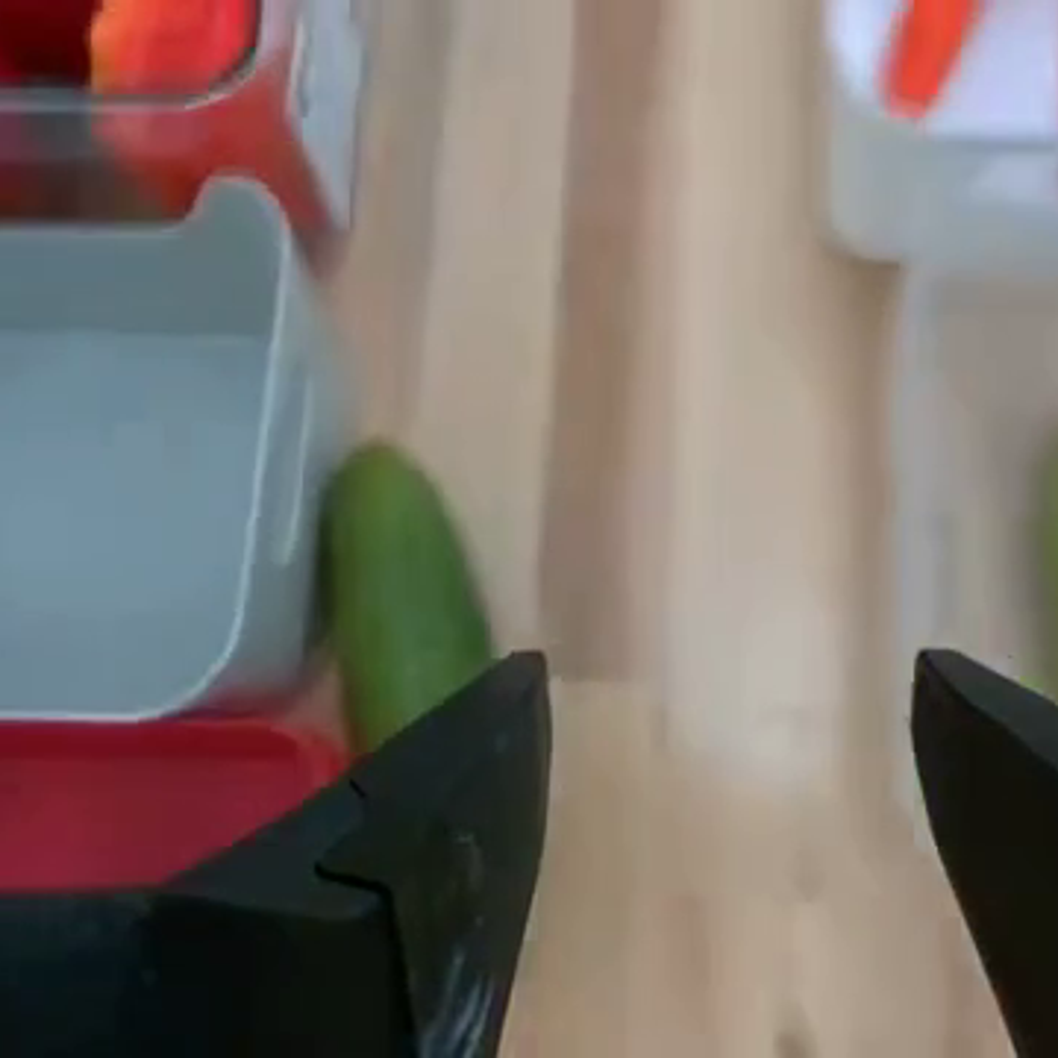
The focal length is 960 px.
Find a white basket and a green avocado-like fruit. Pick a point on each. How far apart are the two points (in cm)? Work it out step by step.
White basket: at (962, 189), depth: about 26.7 cm
Green avocado-like fruit: at (401, 601), depth: about 25.8 cm
Offset in the image plane: about 19.3 cm
Depth offset = 26.7 - 25.8 = 0.9 cm
Straight-line distance = sqrt(offset in the image plane^2 + depth offset^2) = sqrt(19.3^2 + 0.9^2) = 19.3 cm
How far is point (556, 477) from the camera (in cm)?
30.8
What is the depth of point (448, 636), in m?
0.258
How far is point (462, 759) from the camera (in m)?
0.077
